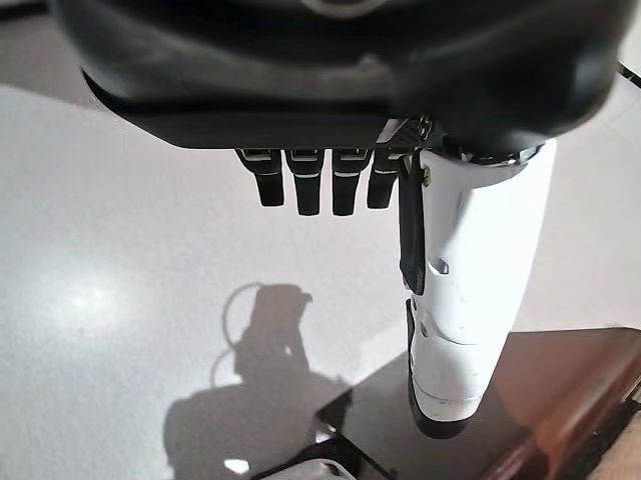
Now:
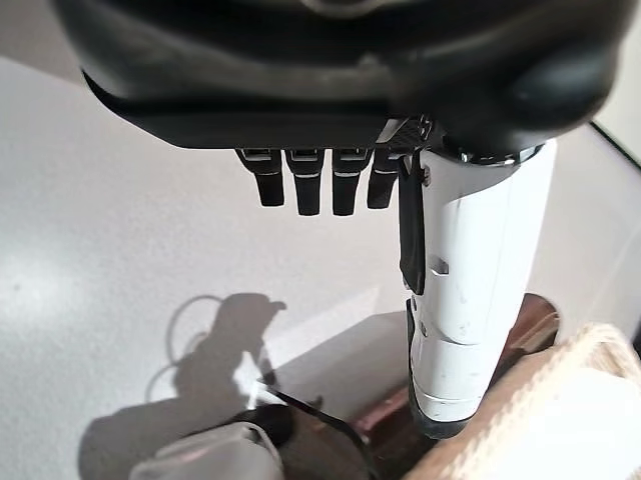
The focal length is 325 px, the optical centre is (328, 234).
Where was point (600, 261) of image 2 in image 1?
out of view
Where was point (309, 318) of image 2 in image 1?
[362, 342]
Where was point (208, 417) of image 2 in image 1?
[271, 451]
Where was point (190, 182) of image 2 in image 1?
[230, 208]
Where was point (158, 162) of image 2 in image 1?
[197, 190]
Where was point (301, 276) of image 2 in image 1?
[350, 297]
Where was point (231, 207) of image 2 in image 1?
[272, 230]
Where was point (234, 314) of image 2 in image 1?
[286, 342]
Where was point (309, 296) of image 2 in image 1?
[360, 318]
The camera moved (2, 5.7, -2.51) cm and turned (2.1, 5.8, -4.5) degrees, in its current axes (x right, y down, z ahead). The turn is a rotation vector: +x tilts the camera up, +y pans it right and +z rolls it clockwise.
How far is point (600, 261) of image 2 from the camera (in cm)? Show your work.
Same point in image 1: out of view, so can't triangulate
Depth ≈ 86.3 cm
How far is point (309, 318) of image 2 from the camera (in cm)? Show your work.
Same point in image 1: (362, 342)
Lens distortion: small
Without the rotation = (362, 342) rotated by (-2.1, -5.8, 4.5) degrees = (320, 356)
Disparity in y = 356 − 318 = 38 px
Pixels from centre = 356 − 234 = 122 px
Depth = (focal length × move down − pixels from centre × move ahead) ÷ disparity = (325 × 5.7 − 122 × (-2.51)) ÷ 38 = (1852.5 − (-306.22)) ÷ 38 = 2158.72 ÷ 38 = 56.8 cm
